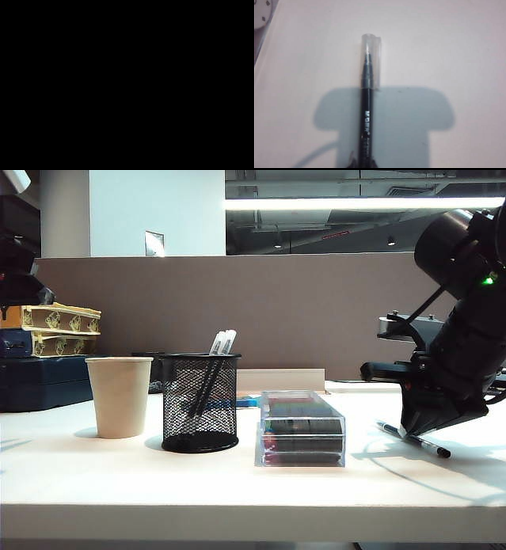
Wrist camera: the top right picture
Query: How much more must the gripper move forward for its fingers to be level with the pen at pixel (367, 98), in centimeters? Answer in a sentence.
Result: Only counting the approach direction, the pen at pixel (367, 98) is forward of the fingertip plane by 3 cm.
